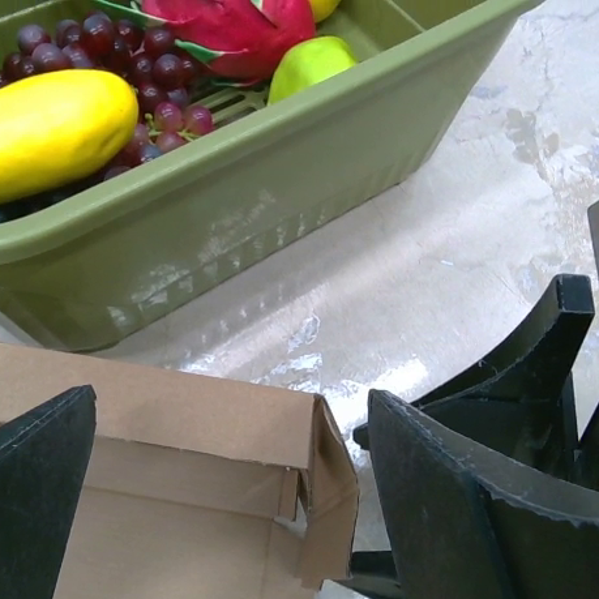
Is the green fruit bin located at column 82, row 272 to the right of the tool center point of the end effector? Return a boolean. false
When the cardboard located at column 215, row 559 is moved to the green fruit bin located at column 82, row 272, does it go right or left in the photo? left
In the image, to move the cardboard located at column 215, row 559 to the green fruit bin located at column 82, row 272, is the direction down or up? up
